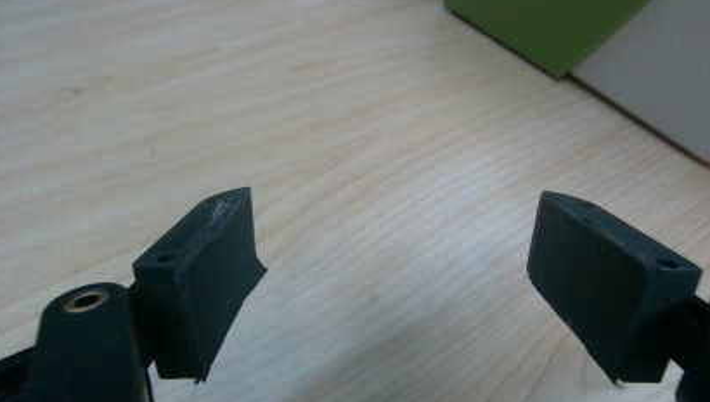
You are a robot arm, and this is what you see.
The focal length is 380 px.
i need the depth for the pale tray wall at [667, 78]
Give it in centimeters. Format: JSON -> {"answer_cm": 18.1}
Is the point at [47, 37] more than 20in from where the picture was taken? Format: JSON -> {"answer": false}
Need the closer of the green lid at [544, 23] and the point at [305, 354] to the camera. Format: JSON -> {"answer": "point at [305, 354]"}
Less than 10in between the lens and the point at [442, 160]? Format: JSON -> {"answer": true}
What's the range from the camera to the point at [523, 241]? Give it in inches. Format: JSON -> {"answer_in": 6.3}
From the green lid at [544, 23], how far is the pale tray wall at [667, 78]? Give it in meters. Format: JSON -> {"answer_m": 0.072}
